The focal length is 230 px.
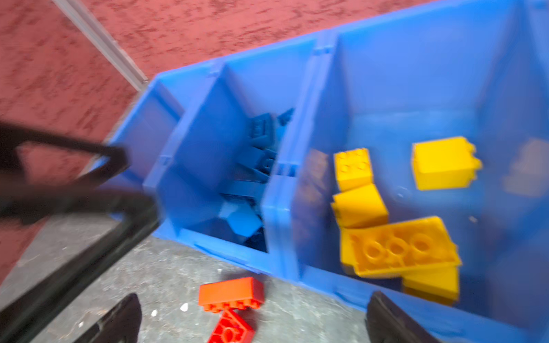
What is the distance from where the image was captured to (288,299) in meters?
0.240

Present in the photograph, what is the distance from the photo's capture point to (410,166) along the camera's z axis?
266 millimetres

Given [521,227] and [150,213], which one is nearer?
[150,213]

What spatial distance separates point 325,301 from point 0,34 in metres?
0.824

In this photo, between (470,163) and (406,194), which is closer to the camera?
(470,163)

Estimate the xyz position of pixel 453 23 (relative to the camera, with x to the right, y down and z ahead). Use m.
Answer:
(0.151, -0.118, 0.219)

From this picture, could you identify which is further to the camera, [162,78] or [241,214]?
[162,78]

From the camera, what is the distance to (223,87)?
31.9 centimetres

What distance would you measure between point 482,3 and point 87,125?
2.740ft

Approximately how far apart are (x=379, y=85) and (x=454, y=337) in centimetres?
22.6

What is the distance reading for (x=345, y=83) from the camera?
11.09 inches

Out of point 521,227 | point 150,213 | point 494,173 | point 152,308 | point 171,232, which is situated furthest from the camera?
point 152,308

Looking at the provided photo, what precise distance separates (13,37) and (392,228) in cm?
83.7

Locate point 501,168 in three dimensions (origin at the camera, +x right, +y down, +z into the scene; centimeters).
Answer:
(17.0, -0.1, 19.5)

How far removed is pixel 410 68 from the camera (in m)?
0.255

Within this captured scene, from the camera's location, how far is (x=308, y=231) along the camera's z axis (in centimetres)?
20.1

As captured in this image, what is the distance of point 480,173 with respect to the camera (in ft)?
0.776

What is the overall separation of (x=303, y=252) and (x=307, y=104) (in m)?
0.121

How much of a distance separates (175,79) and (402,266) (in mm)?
391

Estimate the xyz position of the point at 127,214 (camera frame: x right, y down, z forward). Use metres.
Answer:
(-0.056, 0.016, 0.083)

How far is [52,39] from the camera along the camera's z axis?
553mm

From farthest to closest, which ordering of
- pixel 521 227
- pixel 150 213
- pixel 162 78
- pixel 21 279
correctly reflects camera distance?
pixel 21 279 → pixel 162 78 → pixel 521 227 → pixel 150 213

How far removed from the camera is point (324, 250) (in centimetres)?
23.9
